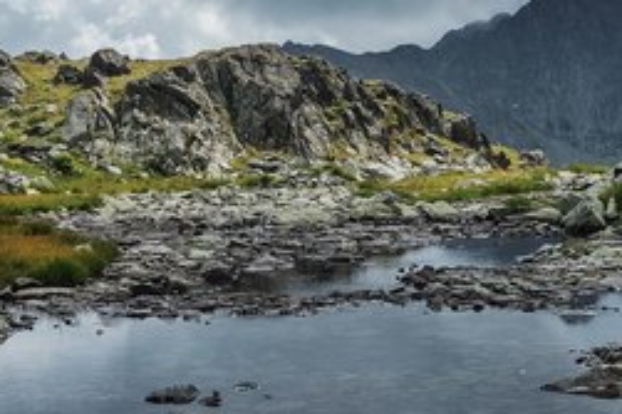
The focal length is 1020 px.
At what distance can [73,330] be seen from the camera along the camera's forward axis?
29.4m

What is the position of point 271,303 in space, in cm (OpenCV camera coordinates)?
(-137, 332, 3491)

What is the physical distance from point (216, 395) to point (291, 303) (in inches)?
537

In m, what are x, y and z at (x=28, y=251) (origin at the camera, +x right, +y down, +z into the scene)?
(-11.54, 1.83, 41.34)

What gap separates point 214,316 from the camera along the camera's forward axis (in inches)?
1275

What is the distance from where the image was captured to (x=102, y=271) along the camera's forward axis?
134 ft

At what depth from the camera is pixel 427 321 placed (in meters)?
31.0

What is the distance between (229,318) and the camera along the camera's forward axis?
3192 centimetres

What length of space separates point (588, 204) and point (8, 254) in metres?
37.8

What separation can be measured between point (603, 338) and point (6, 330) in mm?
16571

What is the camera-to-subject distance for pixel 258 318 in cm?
3183

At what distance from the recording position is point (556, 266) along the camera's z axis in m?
43.5

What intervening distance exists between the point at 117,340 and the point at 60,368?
367 centimetres

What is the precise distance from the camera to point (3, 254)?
39.9 meters

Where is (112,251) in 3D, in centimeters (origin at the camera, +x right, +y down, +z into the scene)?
(-900, 203, 4601)

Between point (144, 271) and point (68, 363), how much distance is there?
16.1m

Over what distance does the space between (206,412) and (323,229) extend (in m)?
47.9

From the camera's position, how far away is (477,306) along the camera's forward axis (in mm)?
33412
